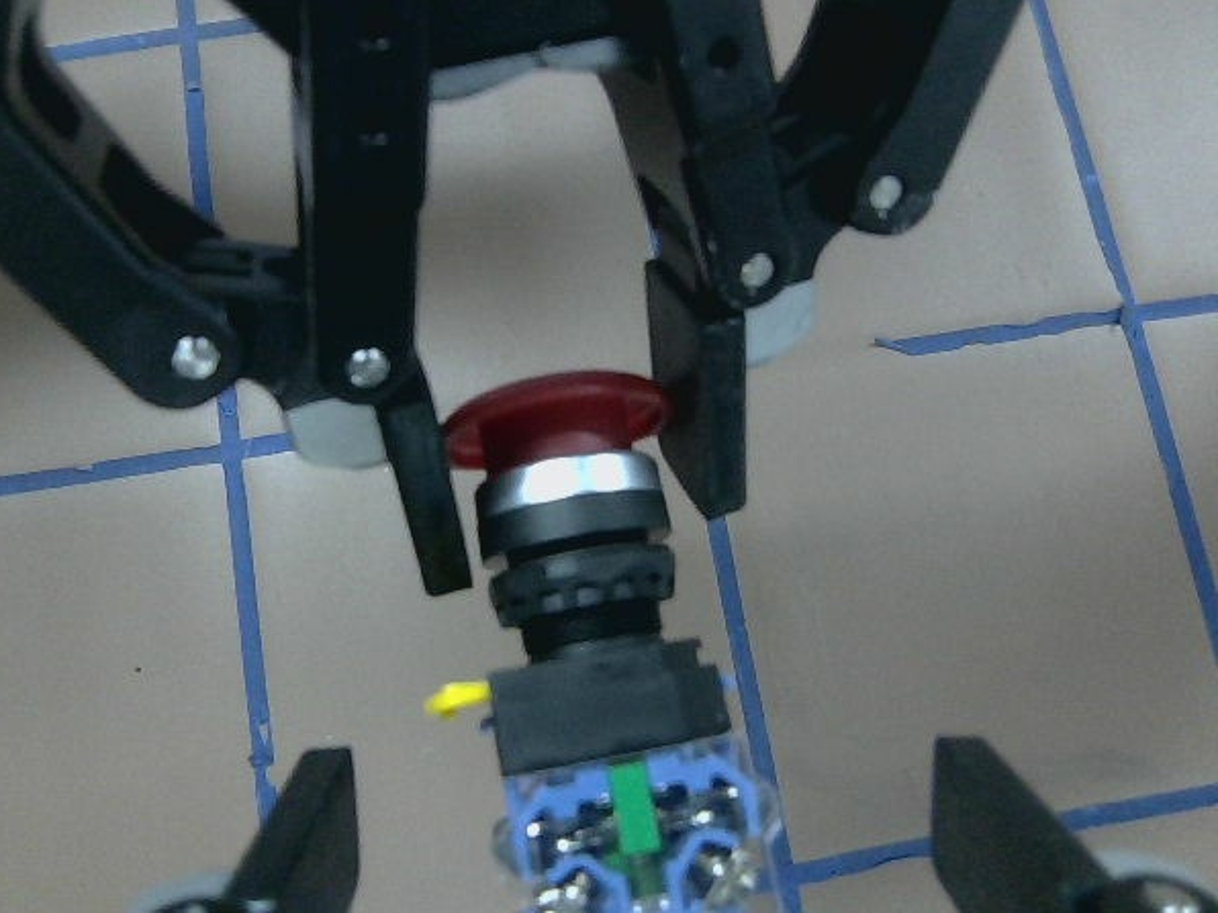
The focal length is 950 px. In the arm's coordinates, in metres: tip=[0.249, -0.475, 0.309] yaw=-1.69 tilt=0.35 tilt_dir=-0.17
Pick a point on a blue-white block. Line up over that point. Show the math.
Blue-white block: at (630, 826)
Spot straight below the gripper: (638, 764)
Offset right in the image ≈ -0.004 m
Offset up in the image ≈ -0.003 m
Image right, in the arm's axes = (cos(yaw), sin(yaw)) = (cos(-1.69), sin(-1.69)) = (-0.119, -0.993)
Image up, in the arm's axes = (-sin(yaw), cos(yaw)) = (0.993, -0.119)
Move = offset right × image right + offset up × image up = -0.004 × (-0.119, -0.993) + (-0.003) × (0.993, -0.119) = (-0.003, 0.004) m
Target = tip + move = (0.249, -0.475) + (-0.003, 0.004) = (0.246, -0.471) m
Distance to move = √((-0.003)² + 0.004²) = 0.005 m
Lined up to begin with (within 0.02 m)? 0.005 < 0.02, so yes
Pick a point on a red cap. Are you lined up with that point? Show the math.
Red cap: at (554, 413)
Spot straight below the gripper: (638, 764)
Offset right in the image ≈ -0.012 m
Offset up in the image ≈ 0.053 m
Image right, in the arm's axes = (cos(yaw), sin(yaw)) = (cos(-1.69), sin(-1.69)) = (-0.119, -0.993)
Image up, in the arm's axes = (-sin(yaw), cos(yaw)) = (0.993, -0.119)
Move = offset right × image right + offset up × image up = -0.012 × (-0.119, -0.993) + 0.053 × (0.993, -0.119) = (0.054, 0.006) m
Target = tip + move = (0.249, -0.475) + (0.054, 0.006) = (0.303, -0.469) m
Distance to move = √(0.054² + 0.006²) = 0.054 m
Lined up (within 0.02 m)? 0.054 ≥ 0.02, so no
